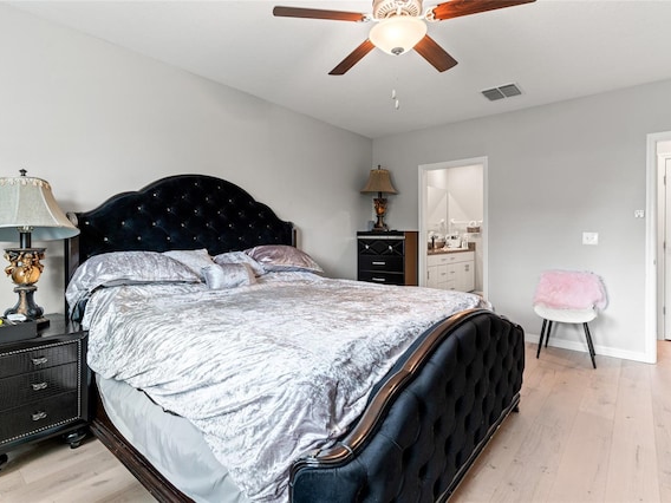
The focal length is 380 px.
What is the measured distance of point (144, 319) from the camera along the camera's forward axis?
1813 mm

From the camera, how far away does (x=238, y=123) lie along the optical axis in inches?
141

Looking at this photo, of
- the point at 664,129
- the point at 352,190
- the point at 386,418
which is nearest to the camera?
the point at 386,418

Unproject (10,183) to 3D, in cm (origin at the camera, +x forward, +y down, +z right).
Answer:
(201, -37, -175)

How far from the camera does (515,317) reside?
4266 millimetres

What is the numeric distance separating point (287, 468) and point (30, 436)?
169cm

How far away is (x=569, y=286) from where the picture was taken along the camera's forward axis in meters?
3.70

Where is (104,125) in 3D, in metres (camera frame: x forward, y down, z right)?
(2.70, -0.90, -1.66)

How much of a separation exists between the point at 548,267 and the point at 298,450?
150 inches

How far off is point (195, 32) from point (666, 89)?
3.99 meters

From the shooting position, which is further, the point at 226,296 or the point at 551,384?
the point at 551,384

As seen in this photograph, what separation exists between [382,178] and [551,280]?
2.30m

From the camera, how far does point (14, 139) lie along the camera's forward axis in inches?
90.9

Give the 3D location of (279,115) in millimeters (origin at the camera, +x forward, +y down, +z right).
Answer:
(3969, -1436, -591)

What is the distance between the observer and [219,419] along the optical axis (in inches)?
48.0

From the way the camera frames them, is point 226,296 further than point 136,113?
No

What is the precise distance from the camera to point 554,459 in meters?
1.99

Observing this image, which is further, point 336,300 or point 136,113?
point 136,113

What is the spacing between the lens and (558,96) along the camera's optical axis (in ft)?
12.3

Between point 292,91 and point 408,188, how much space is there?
7.05ft

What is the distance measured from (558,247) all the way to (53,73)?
458 centimetres

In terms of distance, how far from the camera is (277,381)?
1.14m

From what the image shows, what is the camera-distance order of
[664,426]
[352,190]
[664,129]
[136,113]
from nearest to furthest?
1. [664,426]
2. [136,113]
3. [664,129]
4. [352,190]
